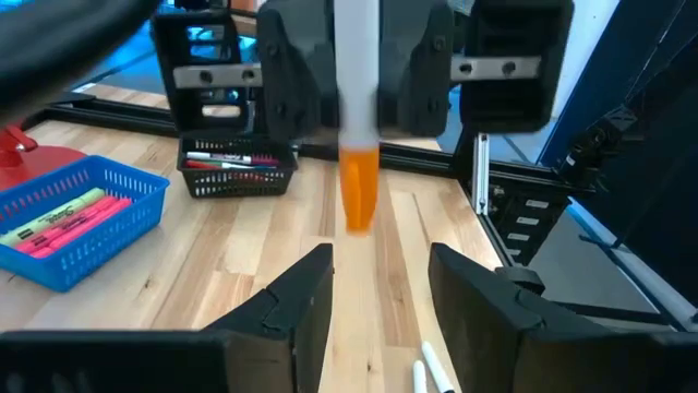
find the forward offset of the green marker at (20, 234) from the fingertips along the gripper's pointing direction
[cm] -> 21.6
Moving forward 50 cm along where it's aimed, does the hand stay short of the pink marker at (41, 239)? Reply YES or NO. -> NO
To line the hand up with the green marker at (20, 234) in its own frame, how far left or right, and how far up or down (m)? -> 0.339 left, 0.095 down
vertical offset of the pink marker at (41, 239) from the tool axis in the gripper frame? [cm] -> 10.1 down
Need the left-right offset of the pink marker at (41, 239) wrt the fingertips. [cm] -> 32.1 left
